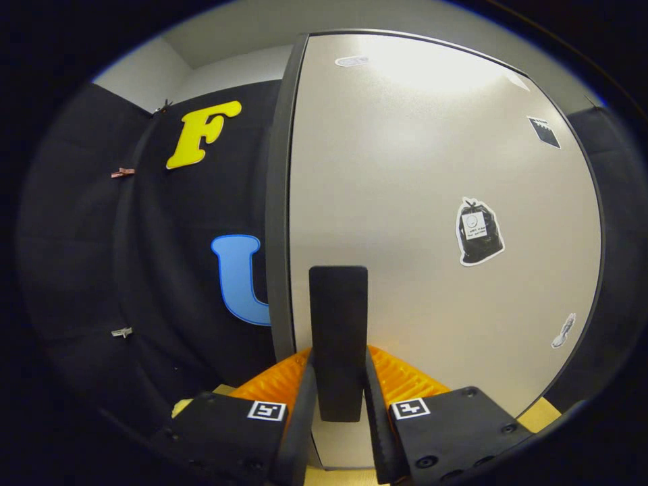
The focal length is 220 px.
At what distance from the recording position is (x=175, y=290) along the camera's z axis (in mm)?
592

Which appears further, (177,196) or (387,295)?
(177,196)

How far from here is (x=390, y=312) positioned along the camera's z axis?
0.136 metres

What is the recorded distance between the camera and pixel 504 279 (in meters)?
0.125

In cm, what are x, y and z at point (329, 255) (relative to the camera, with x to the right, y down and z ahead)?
(0.3, 0.9, 13.9)

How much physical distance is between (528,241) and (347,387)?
18.4 centimetres

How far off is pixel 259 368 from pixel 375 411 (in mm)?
679

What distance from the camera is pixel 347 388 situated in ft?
0.331

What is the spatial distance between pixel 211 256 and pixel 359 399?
60.0 centimetres

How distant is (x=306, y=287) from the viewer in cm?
14.1

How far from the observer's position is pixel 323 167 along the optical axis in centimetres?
13.9

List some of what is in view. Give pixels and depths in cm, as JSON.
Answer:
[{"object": "pale cabinet door", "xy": [428, 169], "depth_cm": 13.1}, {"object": "flat black vertical handle", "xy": [338, 304], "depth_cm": 10.5}, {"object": "black cloth wall", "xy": [172, 270], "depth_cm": 59.3}]

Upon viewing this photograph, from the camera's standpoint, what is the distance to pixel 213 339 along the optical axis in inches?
22.91

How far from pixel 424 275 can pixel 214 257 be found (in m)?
0.592

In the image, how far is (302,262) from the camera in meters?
0.141

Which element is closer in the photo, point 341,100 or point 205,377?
point 341,100

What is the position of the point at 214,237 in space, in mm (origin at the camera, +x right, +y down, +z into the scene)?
(-318, -22, 586)

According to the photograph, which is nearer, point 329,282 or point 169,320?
point 329,282
